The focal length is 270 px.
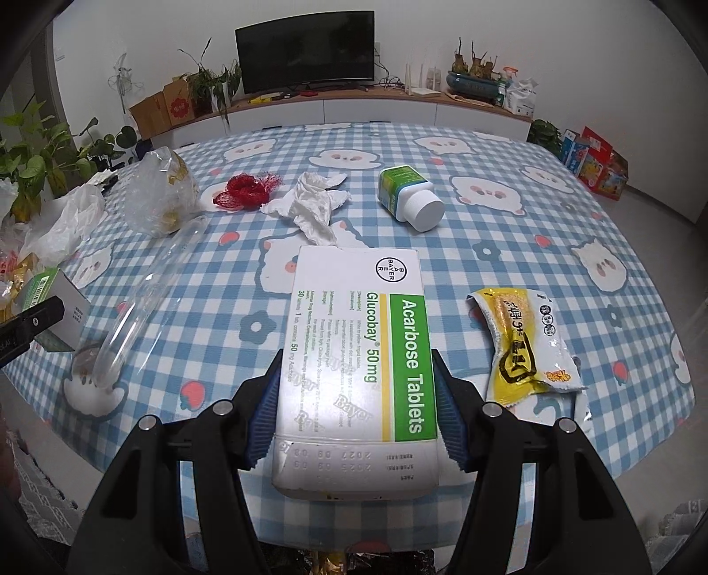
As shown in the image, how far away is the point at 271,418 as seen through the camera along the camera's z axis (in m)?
0.084

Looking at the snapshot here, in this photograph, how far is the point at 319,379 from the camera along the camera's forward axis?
3.87 inches

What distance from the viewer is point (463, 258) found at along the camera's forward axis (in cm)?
23.8

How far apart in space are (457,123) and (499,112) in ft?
0.839

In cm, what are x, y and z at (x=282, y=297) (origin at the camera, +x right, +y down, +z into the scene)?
(-6.3, 0.7, 21.3)

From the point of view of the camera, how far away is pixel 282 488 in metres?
0.073

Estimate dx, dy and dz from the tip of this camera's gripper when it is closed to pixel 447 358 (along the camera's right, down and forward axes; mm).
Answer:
(59, 13, 50)

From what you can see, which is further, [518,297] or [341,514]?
[518,297]

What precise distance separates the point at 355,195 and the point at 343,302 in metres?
0.213

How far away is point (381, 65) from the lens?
3.662 feet

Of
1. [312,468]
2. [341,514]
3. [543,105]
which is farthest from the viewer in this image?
[543,105]

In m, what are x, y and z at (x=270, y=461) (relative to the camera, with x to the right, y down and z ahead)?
(-0.056, 0.106, 0.136)

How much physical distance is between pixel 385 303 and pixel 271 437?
72 mm

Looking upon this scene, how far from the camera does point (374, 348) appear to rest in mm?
107

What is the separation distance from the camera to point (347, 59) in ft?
3.429

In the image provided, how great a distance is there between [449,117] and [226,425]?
151.7cm

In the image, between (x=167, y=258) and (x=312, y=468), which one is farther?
(x=167, y=258)

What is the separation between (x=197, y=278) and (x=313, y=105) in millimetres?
1286

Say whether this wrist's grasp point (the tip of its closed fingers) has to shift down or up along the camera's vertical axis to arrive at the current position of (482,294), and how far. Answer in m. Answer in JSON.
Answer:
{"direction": "up", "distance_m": 0.032}

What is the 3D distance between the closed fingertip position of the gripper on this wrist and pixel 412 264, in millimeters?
54

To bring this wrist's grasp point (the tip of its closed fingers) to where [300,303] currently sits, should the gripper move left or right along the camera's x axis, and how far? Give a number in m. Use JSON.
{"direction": "left", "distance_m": 0.028}

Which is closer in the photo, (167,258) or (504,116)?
(167,258)

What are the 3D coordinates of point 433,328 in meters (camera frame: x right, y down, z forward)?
(0.053, 0.030, 0.194)

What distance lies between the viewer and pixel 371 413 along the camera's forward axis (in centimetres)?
9.2

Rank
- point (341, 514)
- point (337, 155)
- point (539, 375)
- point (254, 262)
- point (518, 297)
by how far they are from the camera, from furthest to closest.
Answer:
point (337, 155), point (254, 262), point (518, 297), point (539, 375), point (341, 514)

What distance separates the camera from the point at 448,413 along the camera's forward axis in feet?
0.265

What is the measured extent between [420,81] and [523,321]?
157.4cm
